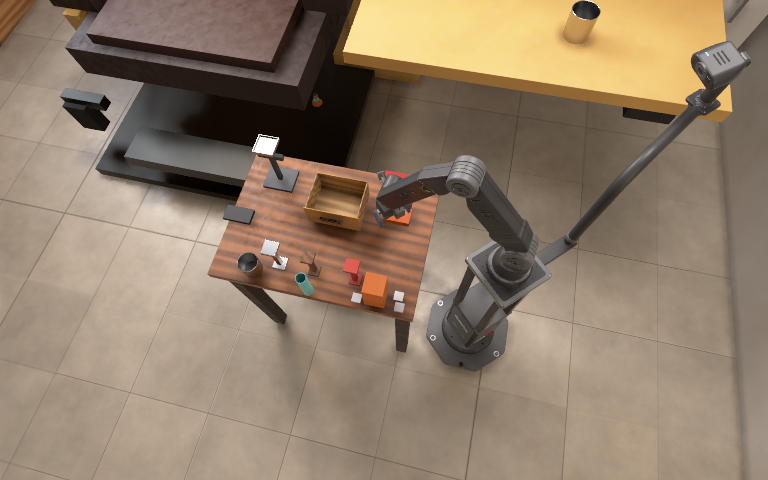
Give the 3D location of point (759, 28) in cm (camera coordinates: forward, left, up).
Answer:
(241.6, -204.3, 115.1)

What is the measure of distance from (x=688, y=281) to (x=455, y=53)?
1.736m

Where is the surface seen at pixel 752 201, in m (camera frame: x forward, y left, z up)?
(2.193, -1.819, 0.190)

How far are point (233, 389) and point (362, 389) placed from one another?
611 millimetres

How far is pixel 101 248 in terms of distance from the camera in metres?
2.413

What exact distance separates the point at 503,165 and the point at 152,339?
208.1cm

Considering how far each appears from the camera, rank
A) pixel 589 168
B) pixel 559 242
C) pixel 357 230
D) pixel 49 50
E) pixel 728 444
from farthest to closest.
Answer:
pixel 49 50, pixel 589 168, pixel 728 444, pixel 357 230, pixel 559 242

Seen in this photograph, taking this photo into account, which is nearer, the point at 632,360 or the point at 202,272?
the point at 632,360

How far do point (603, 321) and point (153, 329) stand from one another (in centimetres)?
223.1

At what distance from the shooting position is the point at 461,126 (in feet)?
8.734

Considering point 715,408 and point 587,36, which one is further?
point 715,408

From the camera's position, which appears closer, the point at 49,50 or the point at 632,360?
the point at 632,360

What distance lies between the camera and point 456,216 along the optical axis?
2.425m

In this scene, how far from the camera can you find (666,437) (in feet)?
6.443

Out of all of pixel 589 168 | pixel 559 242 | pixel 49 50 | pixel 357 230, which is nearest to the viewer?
pixel 559 242

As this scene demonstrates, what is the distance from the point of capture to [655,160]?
2.528m

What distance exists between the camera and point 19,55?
300.4cm

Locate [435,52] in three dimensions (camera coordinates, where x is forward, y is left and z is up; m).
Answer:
(1.442, -0.167, 0.609)

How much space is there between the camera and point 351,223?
1.476 metres

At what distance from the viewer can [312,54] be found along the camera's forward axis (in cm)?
204.5

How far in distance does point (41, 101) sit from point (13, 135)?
27.8 cm

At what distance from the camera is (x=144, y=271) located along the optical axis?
7.717 ft

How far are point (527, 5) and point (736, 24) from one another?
1.611 metres
